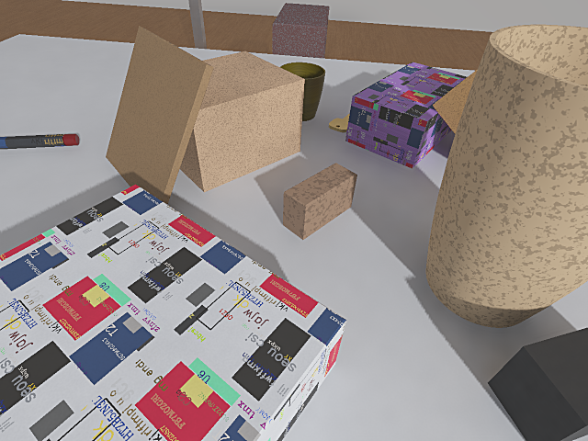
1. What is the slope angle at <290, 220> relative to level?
90 deg
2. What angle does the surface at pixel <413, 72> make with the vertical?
90 deg
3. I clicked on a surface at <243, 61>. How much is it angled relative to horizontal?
0 deg
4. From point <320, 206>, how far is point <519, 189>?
5 in
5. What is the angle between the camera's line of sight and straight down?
47 deg
